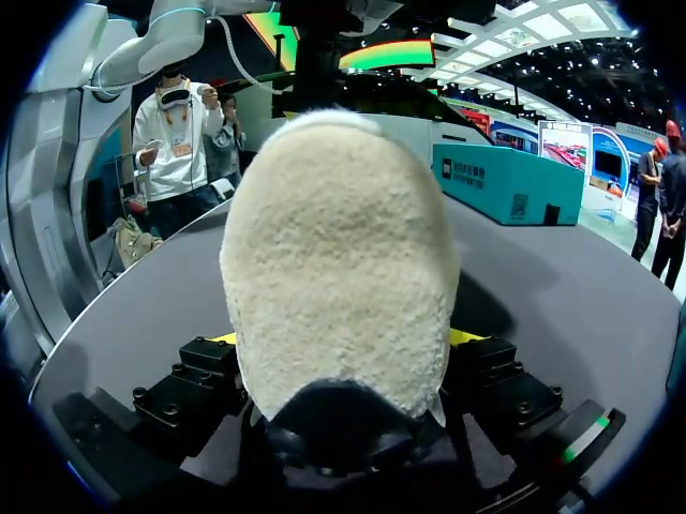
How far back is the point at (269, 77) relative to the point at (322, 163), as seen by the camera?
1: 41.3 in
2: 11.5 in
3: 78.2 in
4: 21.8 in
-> 3
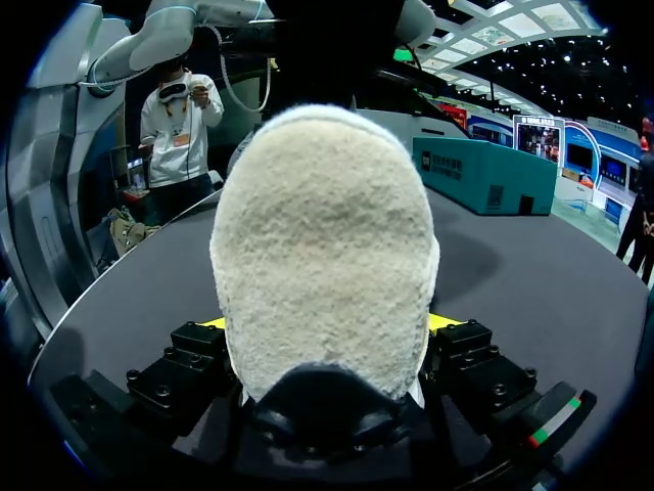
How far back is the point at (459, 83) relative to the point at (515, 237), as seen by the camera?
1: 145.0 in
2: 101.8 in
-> 1
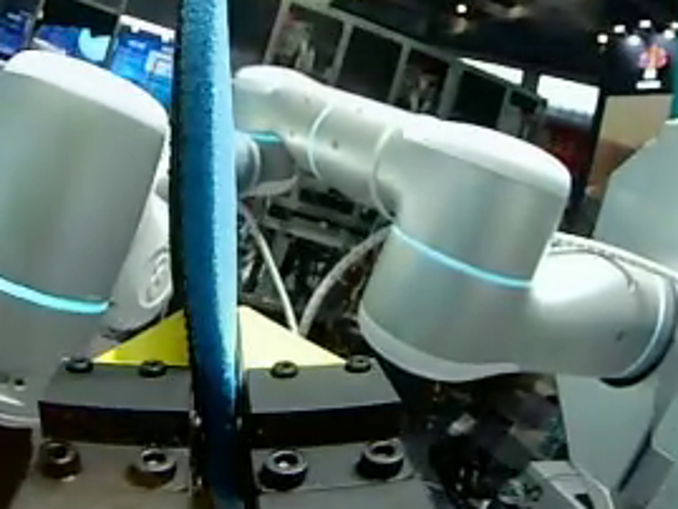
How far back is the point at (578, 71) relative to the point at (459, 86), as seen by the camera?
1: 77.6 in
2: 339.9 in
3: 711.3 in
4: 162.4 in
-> 4
